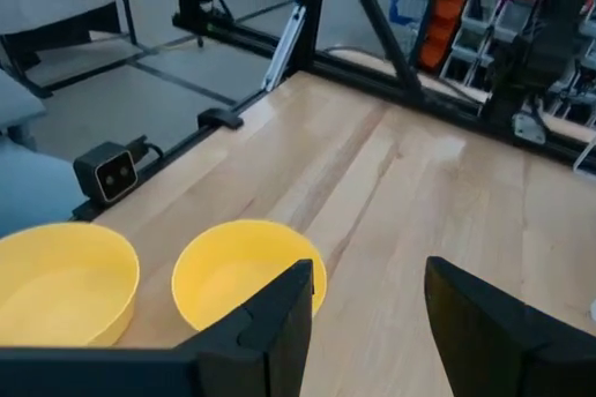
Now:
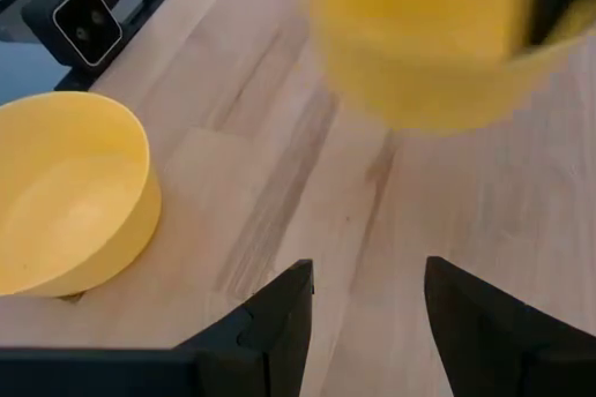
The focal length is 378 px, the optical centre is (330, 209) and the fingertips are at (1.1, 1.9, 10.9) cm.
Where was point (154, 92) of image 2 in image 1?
[146, 228]
